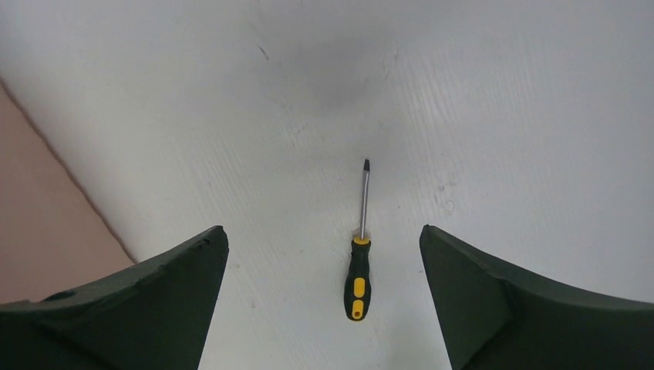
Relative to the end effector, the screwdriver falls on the right.
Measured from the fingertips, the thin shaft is 15 cm away.
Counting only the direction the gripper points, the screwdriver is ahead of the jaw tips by 5 cm.
